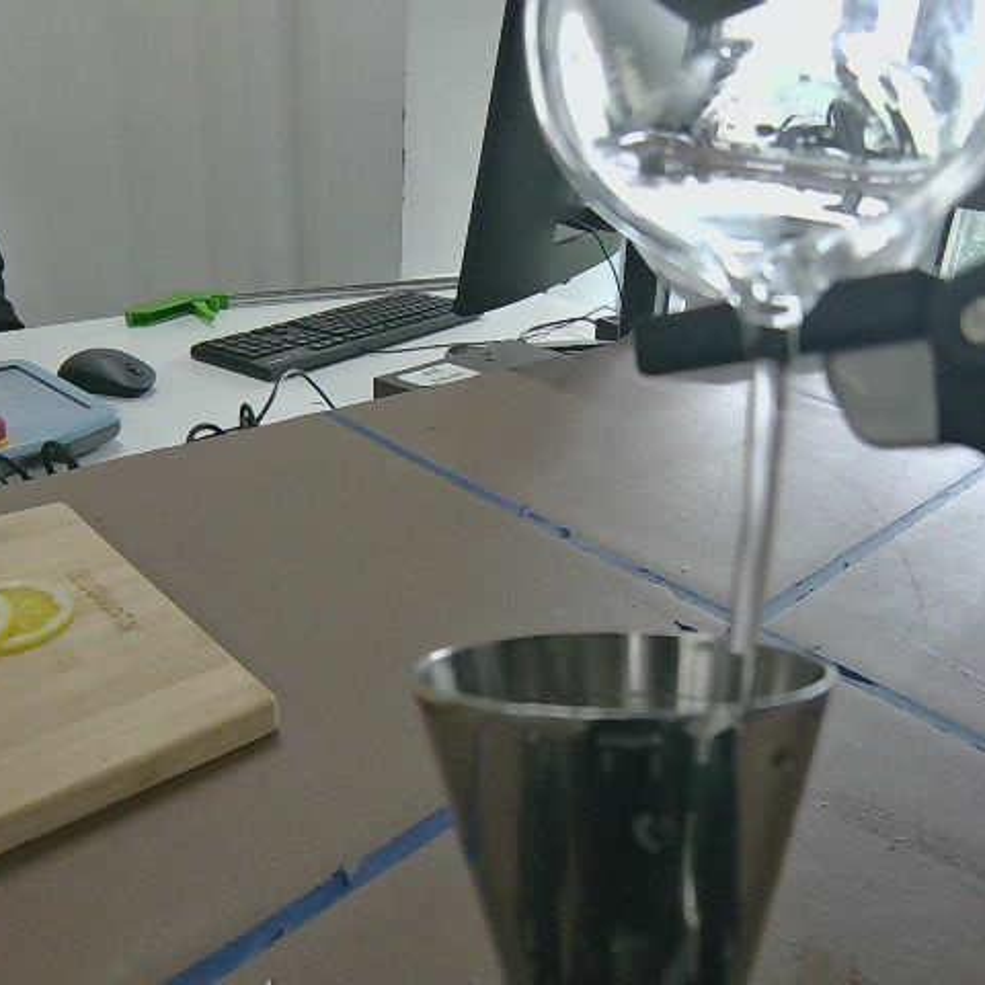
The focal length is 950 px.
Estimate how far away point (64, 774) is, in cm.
35.6
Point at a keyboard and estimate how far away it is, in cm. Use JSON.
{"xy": [317, 339], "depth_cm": 123.2}
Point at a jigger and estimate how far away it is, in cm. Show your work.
Pixel: (626, 789)
Endpoints: (454, 809), (795, 809)
Span in pixels = 795 - 454 = 341 px
Real span ~ 3.7 cm
Depth = focal length * real span / span in pixels = 950 * 3.7 / 341 = 10.3 cm
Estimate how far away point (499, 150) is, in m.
0.875
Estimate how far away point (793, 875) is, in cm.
36.2
